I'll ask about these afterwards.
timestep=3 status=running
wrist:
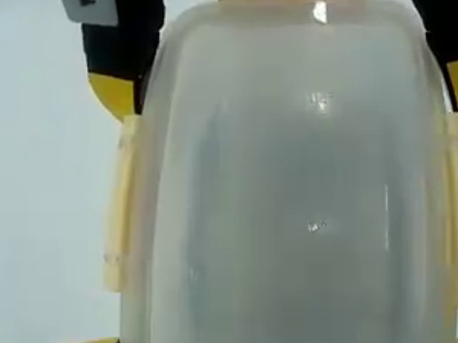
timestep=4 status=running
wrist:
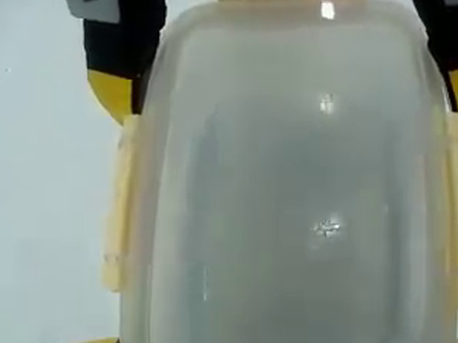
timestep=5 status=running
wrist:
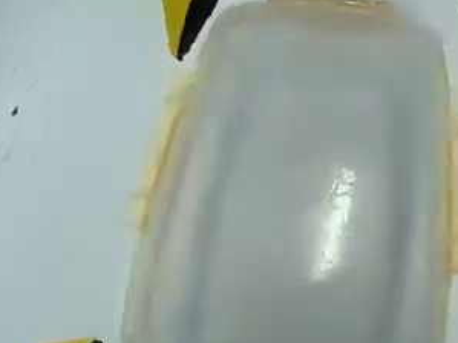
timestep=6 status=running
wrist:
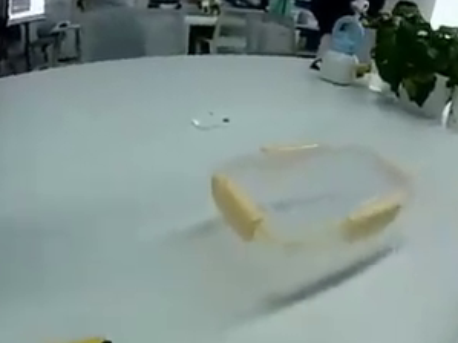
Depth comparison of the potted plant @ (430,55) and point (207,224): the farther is the potted plant @ (430,55).
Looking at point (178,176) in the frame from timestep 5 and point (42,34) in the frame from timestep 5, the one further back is point (42,34) in the frame from timestep 5.
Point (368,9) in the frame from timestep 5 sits 22 cm from the camera.
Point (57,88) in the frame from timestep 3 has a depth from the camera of 24 cm.
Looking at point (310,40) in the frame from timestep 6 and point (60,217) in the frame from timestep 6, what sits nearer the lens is point (60,217) in the frame from timestep 6.
